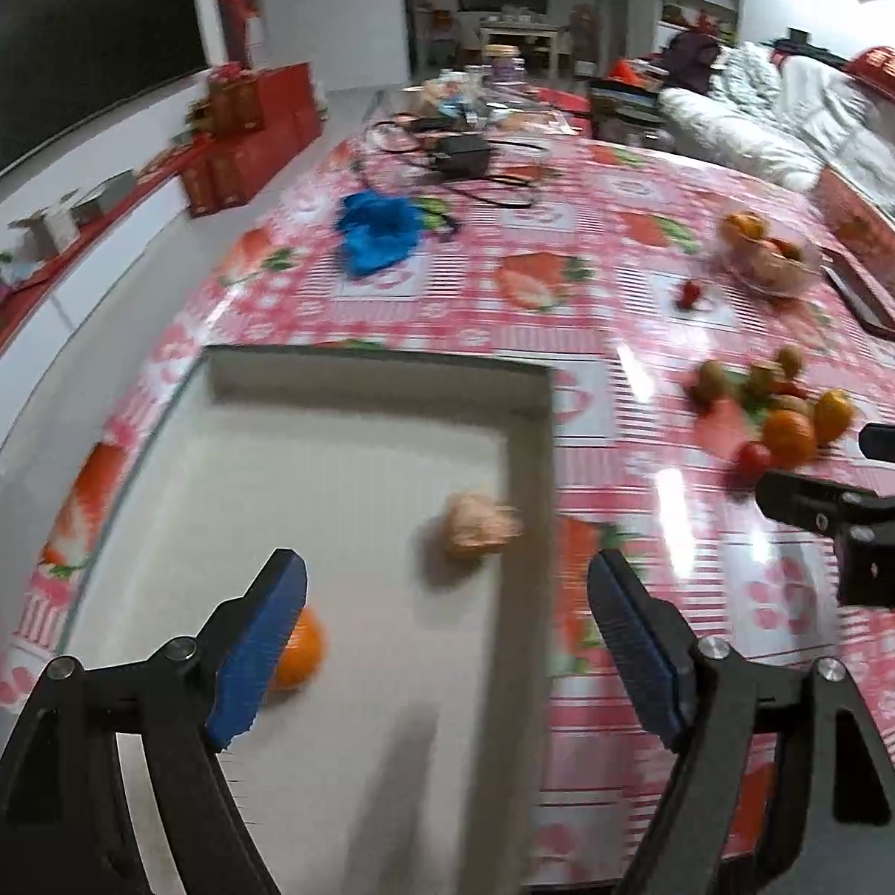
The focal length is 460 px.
how wide would u say the peeled fruit is
(in mm) Format: JSON
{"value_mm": 30}
Work out how far the white tray is from the camera's viewpoint. (in mm) Format: JSON
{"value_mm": 226}
What's the camera depth reading for the desk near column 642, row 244, in mm? Format: JSON
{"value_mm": 368}
